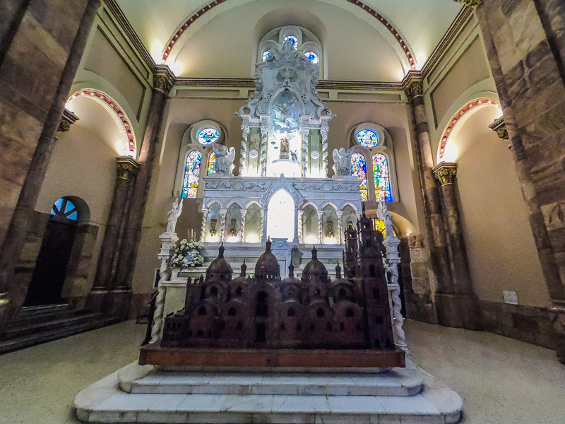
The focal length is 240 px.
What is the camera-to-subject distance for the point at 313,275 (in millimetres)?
2953

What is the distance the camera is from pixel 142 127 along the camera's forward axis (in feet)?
28.1

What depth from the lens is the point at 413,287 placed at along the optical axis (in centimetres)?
816

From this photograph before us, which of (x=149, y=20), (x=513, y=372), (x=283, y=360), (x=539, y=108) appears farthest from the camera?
(x=149, y=20)

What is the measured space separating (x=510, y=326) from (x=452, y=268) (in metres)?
1.82

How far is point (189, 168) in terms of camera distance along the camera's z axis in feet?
32.3

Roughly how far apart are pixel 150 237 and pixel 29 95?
5086 millimetres

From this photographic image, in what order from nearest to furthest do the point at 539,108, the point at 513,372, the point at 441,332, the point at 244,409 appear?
the point at 244,409
the point at 513,372
the point at 539,108
the point at 441,332

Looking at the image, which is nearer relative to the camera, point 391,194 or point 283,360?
point 283,360

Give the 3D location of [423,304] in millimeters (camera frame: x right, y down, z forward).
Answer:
(4415, 2888, 7570)

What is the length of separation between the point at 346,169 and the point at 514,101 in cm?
403

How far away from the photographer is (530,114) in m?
4.07

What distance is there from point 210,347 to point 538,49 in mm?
6639

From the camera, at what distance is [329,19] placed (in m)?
10.7

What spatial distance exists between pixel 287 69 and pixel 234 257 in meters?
7.07

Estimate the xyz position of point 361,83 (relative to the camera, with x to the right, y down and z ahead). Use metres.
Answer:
(3.27, -5.27, 9.93)

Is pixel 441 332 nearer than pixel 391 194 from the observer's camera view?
Yes

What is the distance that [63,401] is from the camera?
2393 mm

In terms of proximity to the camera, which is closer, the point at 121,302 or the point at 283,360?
the point at 283,360

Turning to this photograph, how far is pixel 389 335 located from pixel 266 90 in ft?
28.4

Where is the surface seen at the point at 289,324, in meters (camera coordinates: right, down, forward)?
(0.08, 1.19, 2.54)

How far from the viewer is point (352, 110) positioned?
9789 mm

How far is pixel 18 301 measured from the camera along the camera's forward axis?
460cm
